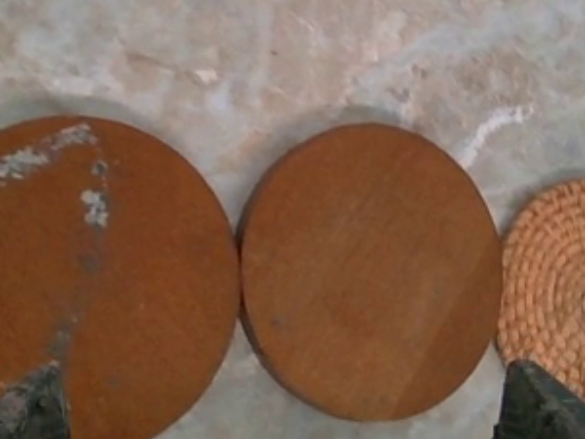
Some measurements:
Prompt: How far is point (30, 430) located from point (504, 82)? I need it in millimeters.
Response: 291

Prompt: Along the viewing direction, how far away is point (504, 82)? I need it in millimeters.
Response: 334

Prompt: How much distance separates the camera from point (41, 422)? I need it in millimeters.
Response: 86

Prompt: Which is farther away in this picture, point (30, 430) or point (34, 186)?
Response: point (34, 186)

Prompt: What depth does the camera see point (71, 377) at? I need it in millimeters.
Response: 241

